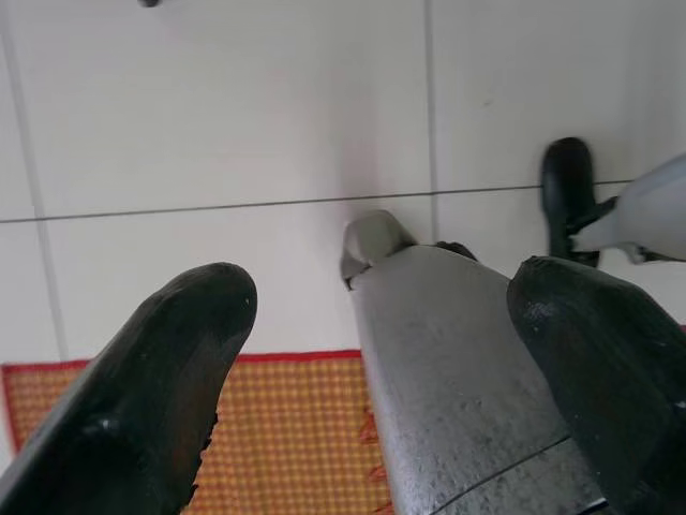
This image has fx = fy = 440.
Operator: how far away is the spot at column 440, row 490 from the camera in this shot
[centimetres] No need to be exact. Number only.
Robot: 9
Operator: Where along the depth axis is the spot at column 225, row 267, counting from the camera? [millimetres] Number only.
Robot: 96
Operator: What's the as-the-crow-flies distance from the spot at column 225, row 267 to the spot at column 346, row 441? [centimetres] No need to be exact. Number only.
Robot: 65
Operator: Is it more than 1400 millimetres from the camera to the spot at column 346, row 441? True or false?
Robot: False.
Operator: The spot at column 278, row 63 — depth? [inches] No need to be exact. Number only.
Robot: 23
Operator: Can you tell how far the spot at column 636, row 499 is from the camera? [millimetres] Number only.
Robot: 65
